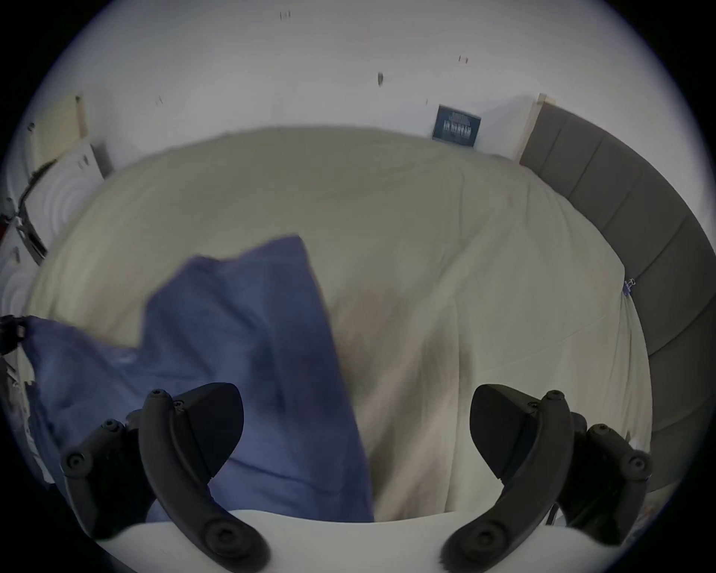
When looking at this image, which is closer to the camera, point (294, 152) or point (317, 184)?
point (317, 184)

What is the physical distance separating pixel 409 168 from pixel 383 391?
14.09 inches

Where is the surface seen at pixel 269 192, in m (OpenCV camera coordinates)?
(-0.125, -0.134, 0.265)

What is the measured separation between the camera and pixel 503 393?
0.063 metres

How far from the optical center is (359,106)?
557mm

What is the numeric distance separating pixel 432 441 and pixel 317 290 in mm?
145

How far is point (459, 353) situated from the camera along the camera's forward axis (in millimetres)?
149

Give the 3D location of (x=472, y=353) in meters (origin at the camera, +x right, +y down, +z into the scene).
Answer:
(0.092, 0.053, 0.150)

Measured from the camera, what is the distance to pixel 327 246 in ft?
0.676

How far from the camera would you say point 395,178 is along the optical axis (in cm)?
30.6

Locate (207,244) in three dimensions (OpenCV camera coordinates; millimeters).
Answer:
(-173, -49, 201)

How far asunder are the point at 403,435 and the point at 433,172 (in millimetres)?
392

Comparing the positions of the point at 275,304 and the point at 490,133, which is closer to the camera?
the point at 275,304

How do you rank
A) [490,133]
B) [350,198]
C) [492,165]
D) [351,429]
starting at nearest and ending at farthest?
1. [351,429]
2. [350,198]
3. [492,165]
4. [490,133]

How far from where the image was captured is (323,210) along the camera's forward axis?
241 mm

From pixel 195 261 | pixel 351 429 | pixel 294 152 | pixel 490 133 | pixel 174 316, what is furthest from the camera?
pixel 490 133

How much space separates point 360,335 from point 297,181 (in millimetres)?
253

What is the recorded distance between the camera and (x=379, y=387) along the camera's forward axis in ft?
0.440

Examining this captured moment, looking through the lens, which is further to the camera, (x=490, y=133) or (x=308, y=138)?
(x=490, y=133)

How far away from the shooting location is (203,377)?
0.391 ft

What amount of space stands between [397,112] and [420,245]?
673 millimetres

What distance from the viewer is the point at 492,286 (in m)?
0.189
